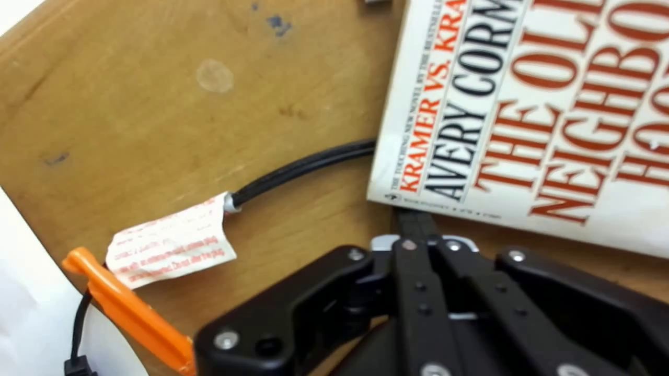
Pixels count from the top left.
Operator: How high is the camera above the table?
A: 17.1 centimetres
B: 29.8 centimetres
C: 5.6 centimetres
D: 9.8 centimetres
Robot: A
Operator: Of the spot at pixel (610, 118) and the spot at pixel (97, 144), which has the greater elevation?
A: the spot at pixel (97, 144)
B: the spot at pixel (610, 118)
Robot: B
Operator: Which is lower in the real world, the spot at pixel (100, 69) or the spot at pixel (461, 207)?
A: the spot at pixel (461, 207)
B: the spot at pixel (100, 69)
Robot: B
